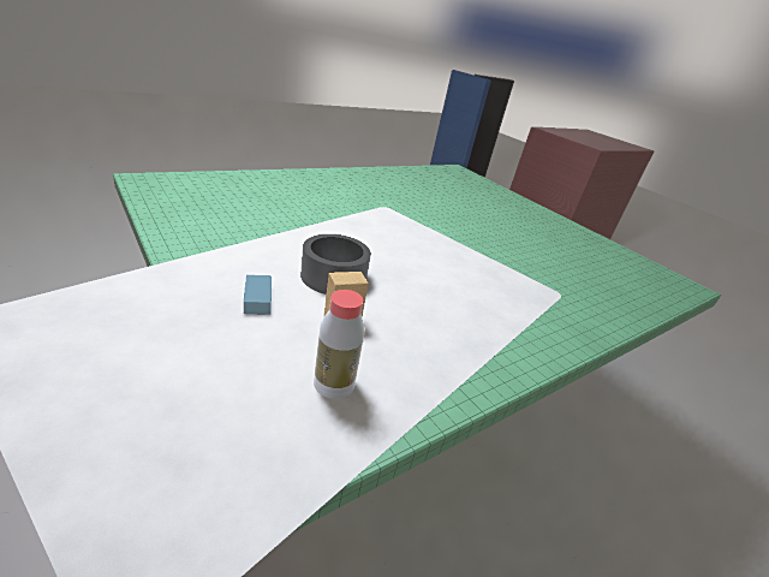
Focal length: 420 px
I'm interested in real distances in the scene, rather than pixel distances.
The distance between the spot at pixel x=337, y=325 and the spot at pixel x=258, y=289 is 193 millimeters.
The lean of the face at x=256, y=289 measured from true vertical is 90°.
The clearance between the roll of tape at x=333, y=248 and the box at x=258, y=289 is 46 millimeters.
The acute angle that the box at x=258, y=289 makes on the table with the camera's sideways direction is 78°.
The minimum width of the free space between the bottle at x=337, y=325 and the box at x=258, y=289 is 115 millimeters.
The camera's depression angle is 32°.
